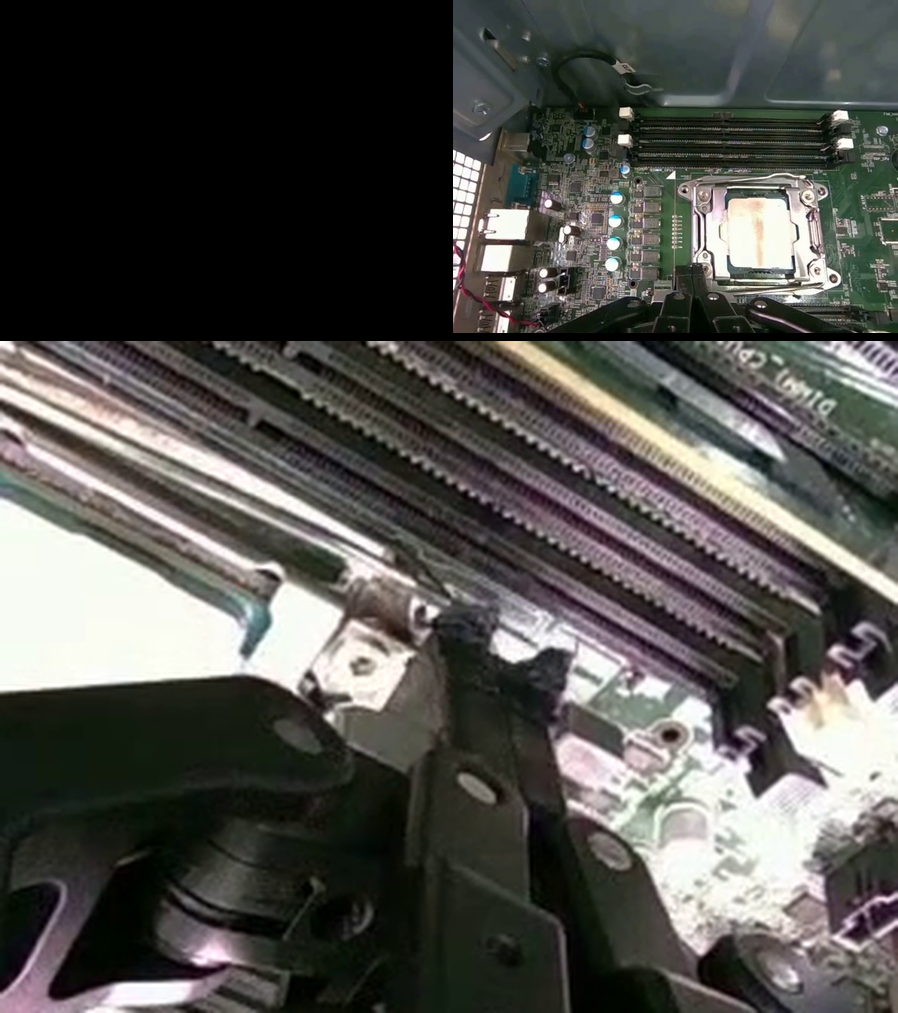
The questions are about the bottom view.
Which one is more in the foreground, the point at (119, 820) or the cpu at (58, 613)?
The nearer to the camera, of the point at (119, 820) and the cpu at (58, 613), is the point at (119, 820).
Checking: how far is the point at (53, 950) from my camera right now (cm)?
From the lens, the point at (53, 950) is about 9.8 centimetres away.
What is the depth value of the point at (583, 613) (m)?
The estimated depth of the point at (583, 613) from the camera is 0.158 metres.
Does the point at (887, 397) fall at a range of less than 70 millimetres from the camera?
no
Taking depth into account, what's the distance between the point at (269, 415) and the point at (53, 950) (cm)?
The point at (53, 950) lies at a distance from the point at (269, 415) of about 7.2 centimetres.
